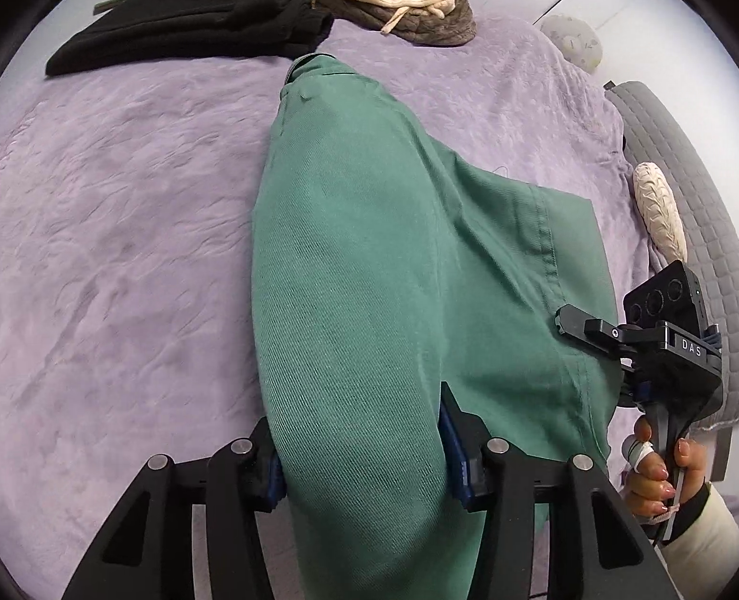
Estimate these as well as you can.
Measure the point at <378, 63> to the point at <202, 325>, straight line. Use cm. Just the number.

38

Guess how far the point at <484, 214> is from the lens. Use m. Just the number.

0.21

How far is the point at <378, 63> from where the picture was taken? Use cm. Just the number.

30

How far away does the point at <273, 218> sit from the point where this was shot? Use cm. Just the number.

10

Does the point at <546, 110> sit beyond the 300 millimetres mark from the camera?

Yep

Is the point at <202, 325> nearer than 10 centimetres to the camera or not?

Nope

